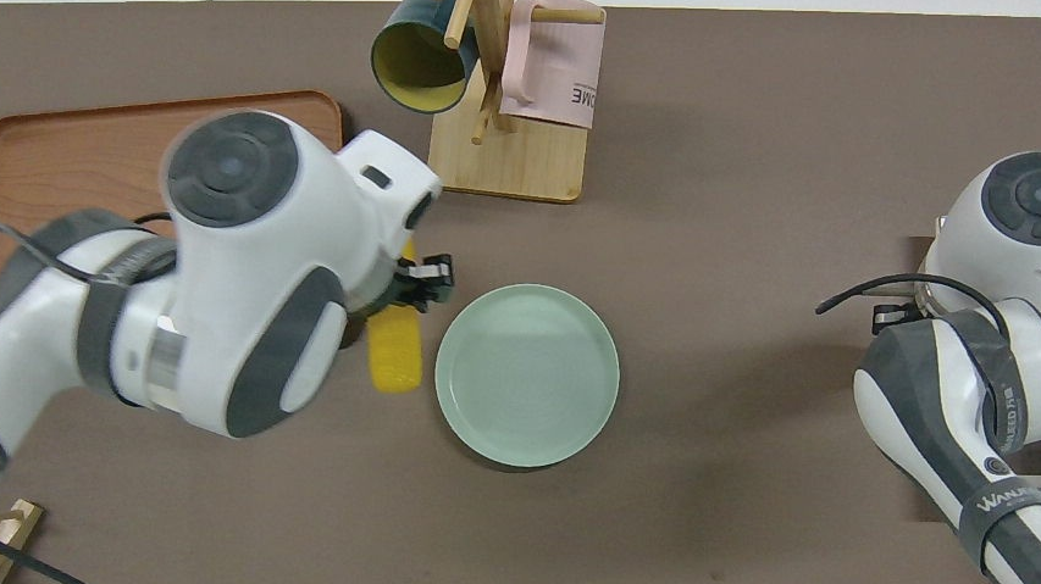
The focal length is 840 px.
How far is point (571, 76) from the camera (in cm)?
68.7
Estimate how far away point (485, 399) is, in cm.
84.7
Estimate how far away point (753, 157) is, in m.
0.88
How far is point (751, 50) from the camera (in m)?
0.88
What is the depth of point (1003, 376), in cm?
51.0
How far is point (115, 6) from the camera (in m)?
0.89
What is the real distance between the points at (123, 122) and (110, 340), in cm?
54.5
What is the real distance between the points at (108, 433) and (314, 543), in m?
0.24
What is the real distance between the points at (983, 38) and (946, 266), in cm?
45.8
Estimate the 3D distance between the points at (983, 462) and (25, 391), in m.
0.53
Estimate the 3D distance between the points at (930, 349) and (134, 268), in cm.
46.9
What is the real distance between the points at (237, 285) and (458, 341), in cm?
42.3
